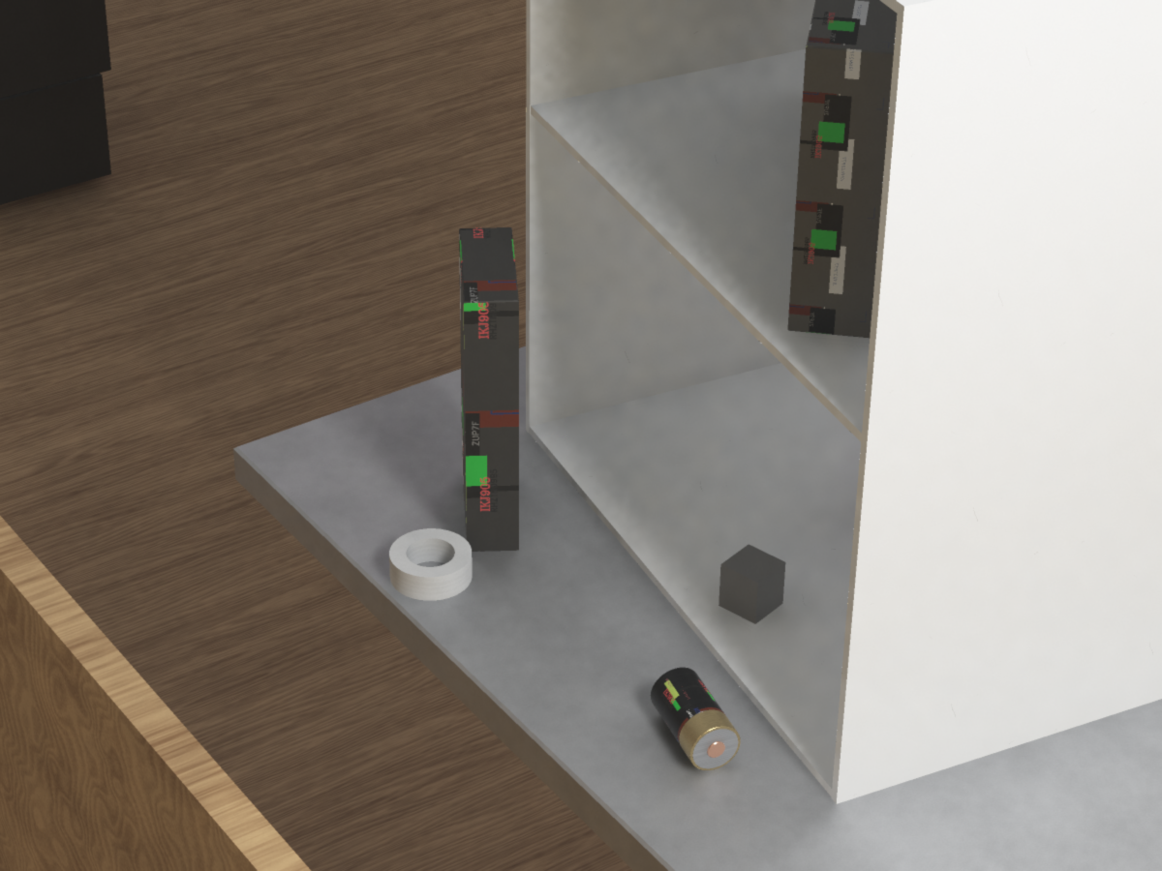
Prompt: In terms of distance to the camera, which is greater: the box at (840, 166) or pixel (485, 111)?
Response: pixel (485, 111)

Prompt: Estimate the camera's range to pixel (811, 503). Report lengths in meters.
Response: 1.86

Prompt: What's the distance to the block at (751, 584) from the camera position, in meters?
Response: 1.73

